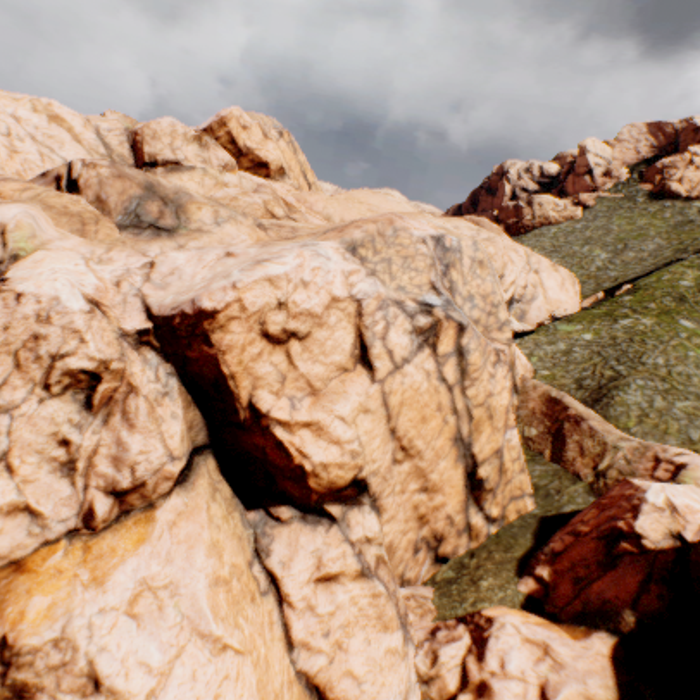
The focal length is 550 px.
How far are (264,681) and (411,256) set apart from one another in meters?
17.2

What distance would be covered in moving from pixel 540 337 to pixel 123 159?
35.0 metres

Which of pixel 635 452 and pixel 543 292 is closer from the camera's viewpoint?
pixel 635 452

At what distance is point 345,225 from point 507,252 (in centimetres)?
2180

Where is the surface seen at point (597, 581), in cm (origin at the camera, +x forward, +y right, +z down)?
(2258, 936, 878)

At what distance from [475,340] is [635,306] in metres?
28.8

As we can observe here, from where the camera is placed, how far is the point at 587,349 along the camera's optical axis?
42.1 meters

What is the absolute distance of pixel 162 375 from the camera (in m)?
19.6

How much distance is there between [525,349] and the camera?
43.3m

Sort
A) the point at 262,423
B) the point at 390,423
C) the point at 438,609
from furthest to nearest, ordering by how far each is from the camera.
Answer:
the point at 438,609 → the point at 390,423 → the point at 262,423

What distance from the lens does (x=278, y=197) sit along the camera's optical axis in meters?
36.2

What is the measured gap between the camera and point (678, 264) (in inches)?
2095

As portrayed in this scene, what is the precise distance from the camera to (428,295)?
950 inches

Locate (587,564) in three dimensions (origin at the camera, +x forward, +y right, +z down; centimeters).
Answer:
(2358, 939, 851)

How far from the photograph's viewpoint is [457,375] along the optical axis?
24.6m

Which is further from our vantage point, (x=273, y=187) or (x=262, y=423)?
(x=273, y=187)

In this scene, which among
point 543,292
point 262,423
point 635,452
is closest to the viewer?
point 262,423

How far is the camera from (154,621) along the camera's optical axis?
51.5 ft

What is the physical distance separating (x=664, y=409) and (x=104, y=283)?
105ft

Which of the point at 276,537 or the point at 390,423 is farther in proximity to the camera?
the point at 390,423

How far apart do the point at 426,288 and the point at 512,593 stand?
13.2 metres

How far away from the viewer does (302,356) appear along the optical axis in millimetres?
20594

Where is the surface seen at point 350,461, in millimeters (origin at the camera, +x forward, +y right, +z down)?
(20429, -53, 3972)
